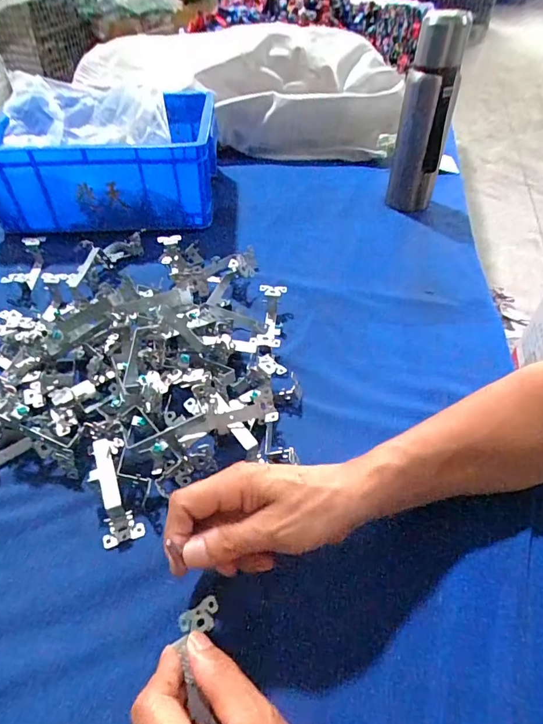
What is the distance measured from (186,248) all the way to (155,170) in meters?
0.109

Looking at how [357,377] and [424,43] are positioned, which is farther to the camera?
[424,43]

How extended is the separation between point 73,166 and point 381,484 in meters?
0.569

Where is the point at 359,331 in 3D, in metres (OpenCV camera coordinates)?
(0.105, -0.035, 0.507)

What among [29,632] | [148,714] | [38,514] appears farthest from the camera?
[38,514]

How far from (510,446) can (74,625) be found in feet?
1.177

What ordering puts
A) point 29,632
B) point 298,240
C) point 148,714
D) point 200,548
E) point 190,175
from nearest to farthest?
point 148,714
point 200,548
point 29,632
point 190,175
point 298,240

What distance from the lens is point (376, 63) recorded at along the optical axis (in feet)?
2.683

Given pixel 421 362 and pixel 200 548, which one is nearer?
pixel 200 548

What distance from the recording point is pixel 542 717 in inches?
12.19

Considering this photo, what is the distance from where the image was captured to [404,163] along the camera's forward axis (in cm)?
80.7

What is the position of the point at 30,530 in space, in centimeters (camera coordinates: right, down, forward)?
(-20.3, 14.2, 34.2)

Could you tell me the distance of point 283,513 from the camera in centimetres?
26.4

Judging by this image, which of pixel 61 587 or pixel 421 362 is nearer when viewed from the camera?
pixel 61 587

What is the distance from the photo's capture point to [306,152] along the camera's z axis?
33.54 inches

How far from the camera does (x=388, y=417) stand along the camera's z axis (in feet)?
1.403

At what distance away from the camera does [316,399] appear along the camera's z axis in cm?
43.9

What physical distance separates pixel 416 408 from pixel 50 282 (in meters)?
0.460

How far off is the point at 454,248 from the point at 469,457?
396mm

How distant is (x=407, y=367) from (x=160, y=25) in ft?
8.110

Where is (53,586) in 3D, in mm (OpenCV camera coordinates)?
(-168, 174, 312)

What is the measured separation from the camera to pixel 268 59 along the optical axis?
0.764 meters

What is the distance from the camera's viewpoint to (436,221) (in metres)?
0.672
